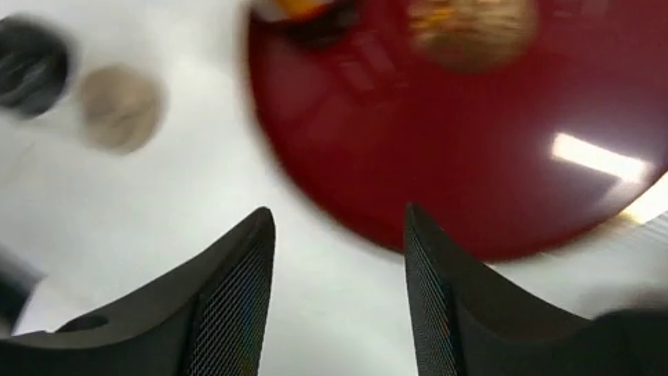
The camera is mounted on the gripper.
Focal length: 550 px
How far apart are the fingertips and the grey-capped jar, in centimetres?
Looks like 28.7 centimetres.
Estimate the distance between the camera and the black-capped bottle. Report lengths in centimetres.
30.1 centimetres from the camera.
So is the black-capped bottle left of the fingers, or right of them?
Looks like left.
